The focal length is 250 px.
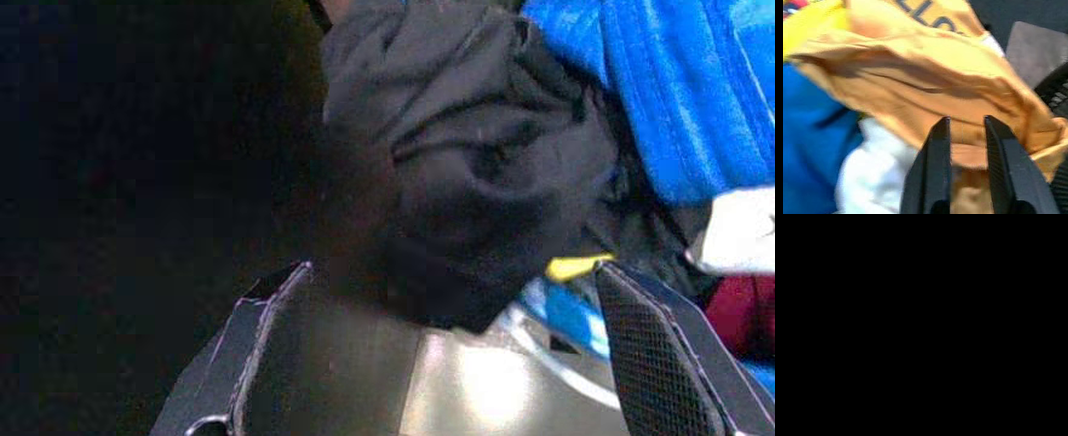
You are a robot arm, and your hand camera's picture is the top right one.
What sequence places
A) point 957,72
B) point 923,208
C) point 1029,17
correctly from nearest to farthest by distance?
point 923,208 < point 957,72 < point 1029,17

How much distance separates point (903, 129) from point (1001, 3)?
0.90 m

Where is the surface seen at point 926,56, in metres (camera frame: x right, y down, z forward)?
(0.001, -0.026, 0.122)

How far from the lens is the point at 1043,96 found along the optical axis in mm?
235

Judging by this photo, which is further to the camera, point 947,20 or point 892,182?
point 947,20

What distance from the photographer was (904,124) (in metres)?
0.13

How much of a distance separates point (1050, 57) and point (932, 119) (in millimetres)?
747

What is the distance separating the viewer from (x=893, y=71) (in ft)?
0.41

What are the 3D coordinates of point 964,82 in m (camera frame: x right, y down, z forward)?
(0.021, -0.013, 0.124)

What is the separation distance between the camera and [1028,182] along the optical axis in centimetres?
7.0

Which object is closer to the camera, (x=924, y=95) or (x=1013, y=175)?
(x=1013, y=175)

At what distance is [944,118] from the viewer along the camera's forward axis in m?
0.11

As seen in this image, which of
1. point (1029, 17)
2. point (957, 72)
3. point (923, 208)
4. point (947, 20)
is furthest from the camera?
point (1029, 17)

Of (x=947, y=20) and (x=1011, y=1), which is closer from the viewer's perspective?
(x=947, y=20)

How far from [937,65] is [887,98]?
0.03 metres

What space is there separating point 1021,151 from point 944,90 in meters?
0.06

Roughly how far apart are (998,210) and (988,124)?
36 millimetres

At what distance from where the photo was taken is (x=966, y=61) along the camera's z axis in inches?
4.86

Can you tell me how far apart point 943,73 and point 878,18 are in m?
0.05

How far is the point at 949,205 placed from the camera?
0.07m

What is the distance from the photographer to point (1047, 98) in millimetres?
236

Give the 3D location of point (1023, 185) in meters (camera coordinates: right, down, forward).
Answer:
(0.028, 0.022, 0.070)

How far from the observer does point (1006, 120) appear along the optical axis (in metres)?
0.13
